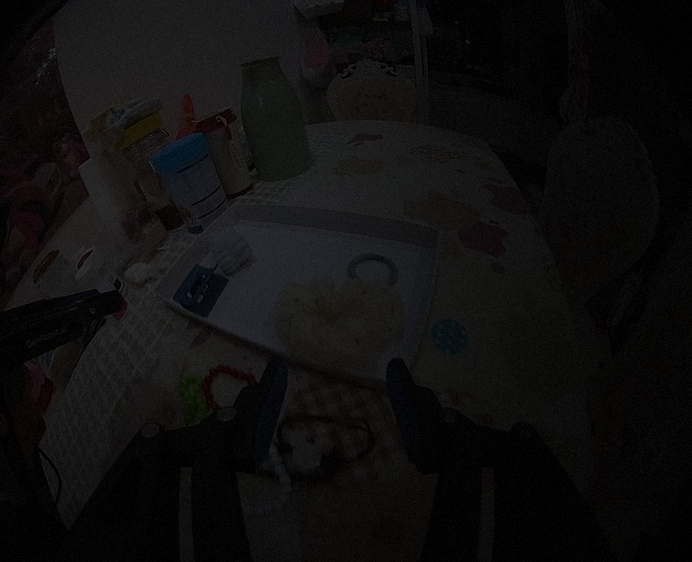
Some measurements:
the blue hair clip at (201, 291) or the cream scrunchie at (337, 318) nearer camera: The cream scrunchie.
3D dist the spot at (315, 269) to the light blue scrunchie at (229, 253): 11.8 cm.
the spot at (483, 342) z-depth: 23.9 cm.
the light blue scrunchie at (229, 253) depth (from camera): 33.1 cm.
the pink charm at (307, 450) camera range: 18.6 cm.
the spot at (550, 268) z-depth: 28.1 cm.
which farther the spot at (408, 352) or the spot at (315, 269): The spot at (315, 269).
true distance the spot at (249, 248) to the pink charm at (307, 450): 26.1 cm.
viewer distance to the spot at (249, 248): 34.1 cm.
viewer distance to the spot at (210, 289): 31.8 cm.
